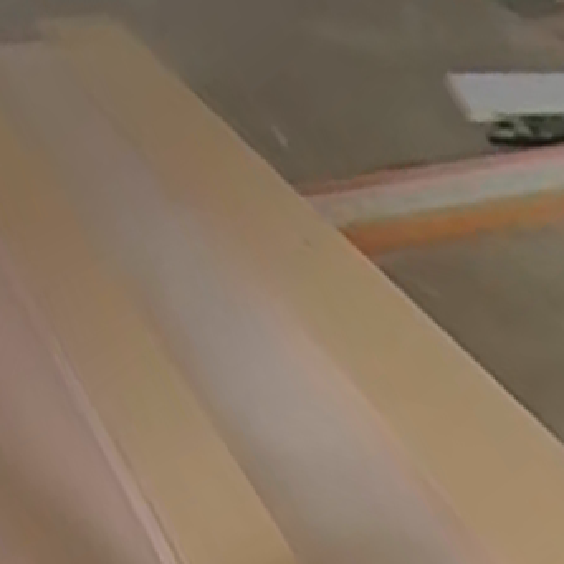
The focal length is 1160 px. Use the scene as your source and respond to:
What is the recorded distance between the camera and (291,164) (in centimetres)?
145.3

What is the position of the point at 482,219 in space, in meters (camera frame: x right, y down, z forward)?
(0.220, -0.070, 1.305)

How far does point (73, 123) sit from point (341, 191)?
53.9cm

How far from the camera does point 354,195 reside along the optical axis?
1.288m

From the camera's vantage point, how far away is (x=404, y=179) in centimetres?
133.8

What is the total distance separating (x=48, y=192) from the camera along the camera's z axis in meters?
0.798

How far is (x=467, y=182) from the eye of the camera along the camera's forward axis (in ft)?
4.399

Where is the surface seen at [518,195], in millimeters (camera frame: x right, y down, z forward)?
(264, -97, 1327)

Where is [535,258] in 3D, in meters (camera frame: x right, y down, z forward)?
(0.266, -0.024, 1.247)

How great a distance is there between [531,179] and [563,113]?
0.715ft

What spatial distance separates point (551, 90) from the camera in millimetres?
1540

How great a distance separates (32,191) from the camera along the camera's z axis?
0.791 m

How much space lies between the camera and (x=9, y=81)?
0.785 meters

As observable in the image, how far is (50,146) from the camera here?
0.794m

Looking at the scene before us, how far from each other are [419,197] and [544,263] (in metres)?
0.164

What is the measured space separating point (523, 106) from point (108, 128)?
854 millimetres
